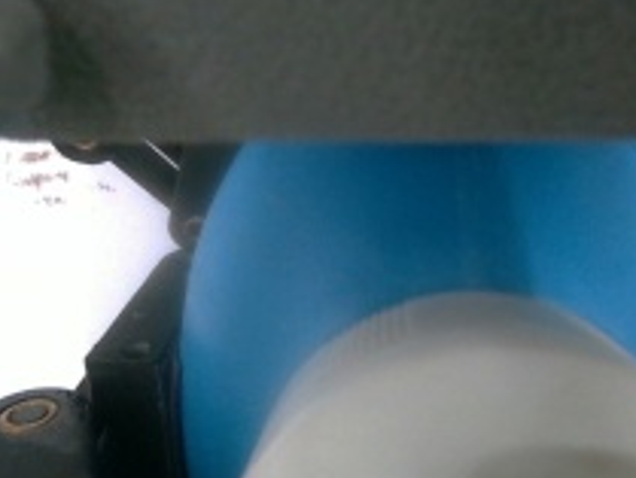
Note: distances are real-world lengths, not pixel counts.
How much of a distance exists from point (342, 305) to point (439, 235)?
15mm

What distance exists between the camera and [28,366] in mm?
327

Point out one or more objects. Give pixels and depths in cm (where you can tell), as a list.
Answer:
- blurred grey plate (387, 1)
- blue shoulders (433, 245): 8.0 cm

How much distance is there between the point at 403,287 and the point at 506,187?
0.059 ft

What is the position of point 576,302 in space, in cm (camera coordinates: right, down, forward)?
(3.1, 0.8, 7.9)

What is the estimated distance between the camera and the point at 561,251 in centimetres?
8.0

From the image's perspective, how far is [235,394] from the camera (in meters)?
0.083

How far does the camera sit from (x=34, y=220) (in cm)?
32.4

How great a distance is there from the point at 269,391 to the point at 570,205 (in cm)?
4.4

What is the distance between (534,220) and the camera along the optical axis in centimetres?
8.0

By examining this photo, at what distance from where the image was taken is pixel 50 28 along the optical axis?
51 millimetres

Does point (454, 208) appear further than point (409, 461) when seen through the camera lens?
Yes

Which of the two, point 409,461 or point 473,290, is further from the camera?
point 473,290

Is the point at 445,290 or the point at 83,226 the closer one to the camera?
the point at 445,290

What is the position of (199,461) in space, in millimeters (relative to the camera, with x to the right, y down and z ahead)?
(-16, 29, 88)

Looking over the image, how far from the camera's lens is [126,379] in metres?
0.088

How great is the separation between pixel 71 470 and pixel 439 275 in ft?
0.156

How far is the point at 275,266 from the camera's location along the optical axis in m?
0.086
